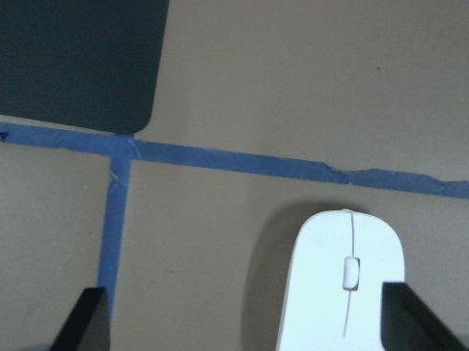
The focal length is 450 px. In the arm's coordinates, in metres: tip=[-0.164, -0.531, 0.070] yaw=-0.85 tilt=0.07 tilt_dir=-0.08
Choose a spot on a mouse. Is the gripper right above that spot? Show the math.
Mouse: pixel (346, 253)
Going straight down, the gripper lands at: (225, 237)
Gap right in the image ≈ 0.055 m
Gap up in the image ≈ -0.003 m
Image right, in the arm's axes = (cos(yaw), sin(yaw)) = (cos(-0.85), sin(-0.85)) = (0.660, -0.751)
Image up, in the arm's axes = (-sin(yaw), cos(yaw)) = (0.751, 0.660)
Move = gap right × image right + gap up × image up = 0.055 × (0.660, -0.751) + (-0.003) × (0.751, 0.660) = (0.034, -0.043) m
New position = tip + move = (-0.164, -0.531) + (0.034, -0.043) = (-0.130, -0.574) m
Distance to move = √(0.034² + (-0.043)²) = 0.055 m
Lined up (within 0.02 m)? 0.055 ≥ 0.02, so no
